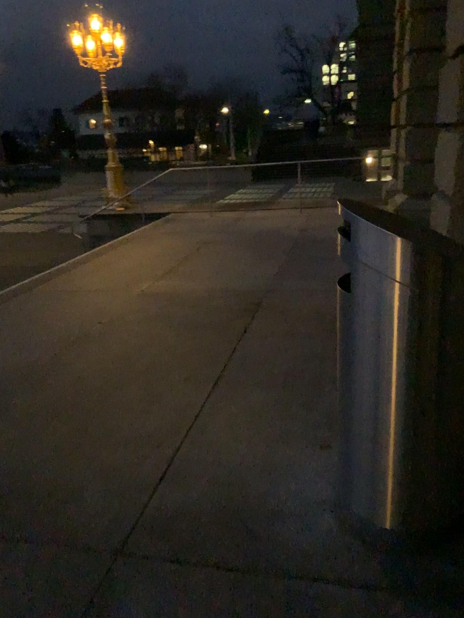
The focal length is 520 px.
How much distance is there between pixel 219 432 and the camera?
109 inches

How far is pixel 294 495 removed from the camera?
2.25 metres

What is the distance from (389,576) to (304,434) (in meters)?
0.95

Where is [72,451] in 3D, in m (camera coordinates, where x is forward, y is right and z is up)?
(2.70, -0.83, -0.78)

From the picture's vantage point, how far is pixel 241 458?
254cm

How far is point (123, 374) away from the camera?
3.56 meters

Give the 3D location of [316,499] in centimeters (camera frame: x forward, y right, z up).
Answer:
(222, 37, -85)

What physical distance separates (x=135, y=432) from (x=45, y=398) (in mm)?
816

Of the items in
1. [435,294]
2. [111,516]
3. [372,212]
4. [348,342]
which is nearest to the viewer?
[435,294]

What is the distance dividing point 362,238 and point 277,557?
1.22 metres

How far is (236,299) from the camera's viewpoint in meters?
4.96

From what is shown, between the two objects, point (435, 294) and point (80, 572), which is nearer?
point (435, 294)

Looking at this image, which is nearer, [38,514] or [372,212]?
[372,212]

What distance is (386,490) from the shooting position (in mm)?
1875

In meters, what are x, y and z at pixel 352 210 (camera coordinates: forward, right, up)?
(1.74, 0.41, 0.31)

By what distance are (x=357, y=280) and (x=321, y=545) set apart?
104 centimetres

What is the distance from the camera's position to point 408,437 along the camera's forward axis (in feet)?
5.89

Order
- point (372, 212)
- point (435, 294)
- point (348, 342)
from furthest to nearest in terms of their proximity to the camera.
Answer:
1. point (348, 342)
2. point (372, 212)
3. point (435, 294)

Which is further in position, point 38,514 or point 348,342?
point 38,514

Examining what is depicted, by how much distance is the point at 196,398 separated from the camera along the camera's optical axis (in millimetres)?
3166

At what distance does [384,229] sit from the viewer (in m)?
1.61

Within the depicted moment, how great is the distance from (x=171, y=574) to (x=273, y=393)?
1.42m

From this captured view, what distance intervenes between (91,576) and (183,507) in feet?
1.54
